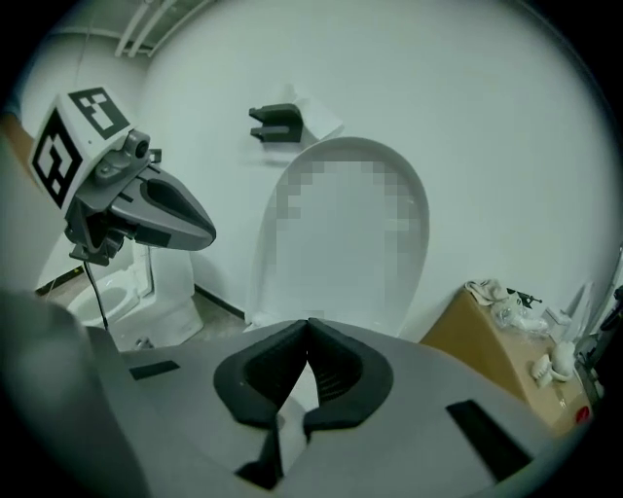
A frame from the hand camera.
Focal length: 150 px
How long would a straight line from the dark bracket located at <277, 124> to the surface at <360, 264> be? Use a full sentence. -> The real-world distance between the dark bracket located at <277, 124> and the surface at <360, 264> is approximately 54.6cm.
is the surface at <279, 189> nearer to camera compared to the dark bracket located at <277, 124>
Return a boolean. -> true
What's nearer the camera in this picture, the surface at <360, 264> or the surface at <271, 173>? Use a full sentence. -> From the camera's viewpoint, the closer of the surface at <360, 264> and the surface at <271, 173> is the surface at <360, 264>.
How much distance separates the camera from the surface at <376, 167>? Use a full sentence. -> From where the picture was taken, the surface at <376, 167> is about 27.3cm away.
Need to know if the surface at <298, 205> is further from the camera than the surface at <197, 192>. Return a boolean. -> false
